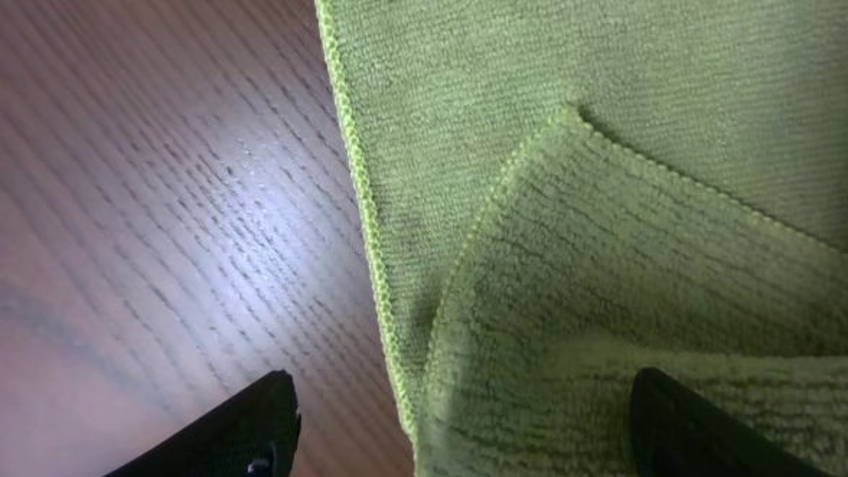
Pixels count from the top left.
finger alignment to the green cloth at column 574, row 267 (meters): right by 0.03; up by 0.01
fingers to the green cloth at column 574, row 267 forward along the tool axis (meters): 0.03
